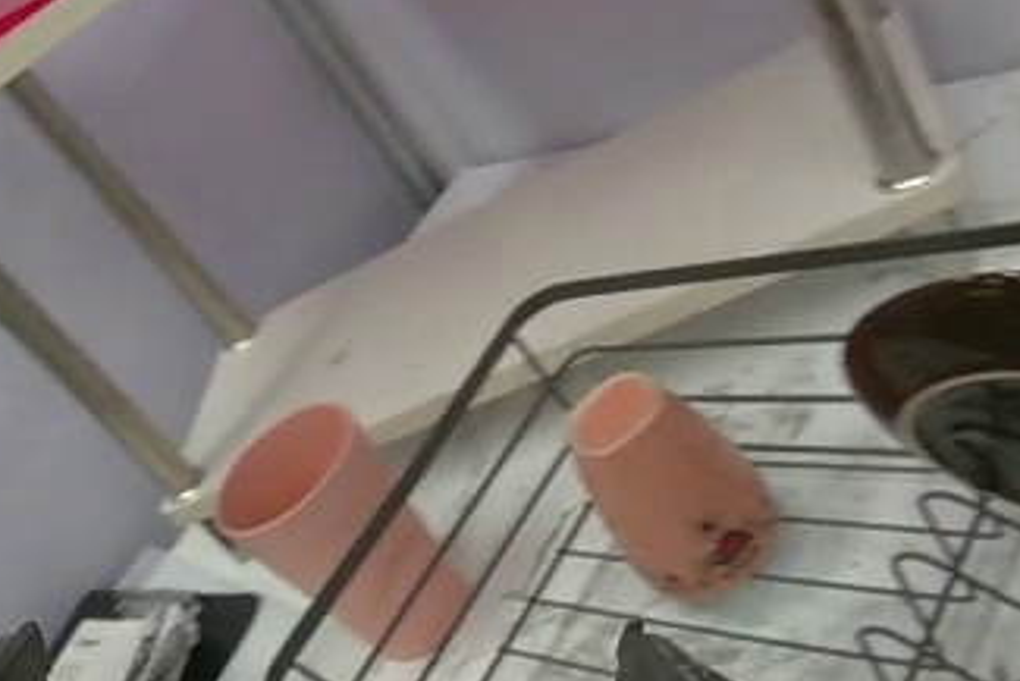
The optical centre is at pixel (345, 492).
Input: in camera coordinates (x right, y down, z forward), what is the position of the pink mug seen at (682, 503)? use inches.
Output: (5.4, 0.2, 19.6)
